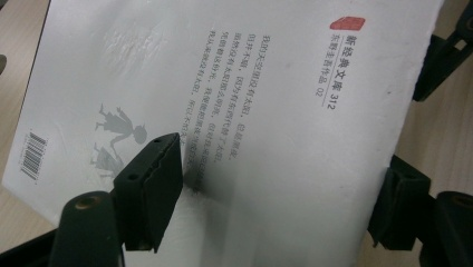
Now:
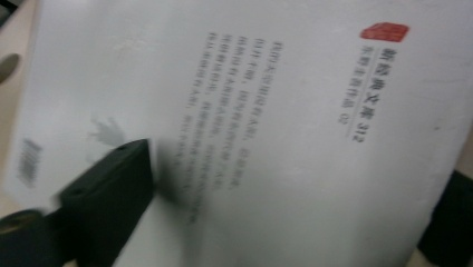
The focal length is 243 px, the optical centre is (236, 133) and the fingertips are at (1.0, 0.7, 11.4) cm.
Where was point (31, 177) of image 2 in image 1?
[36, 169]
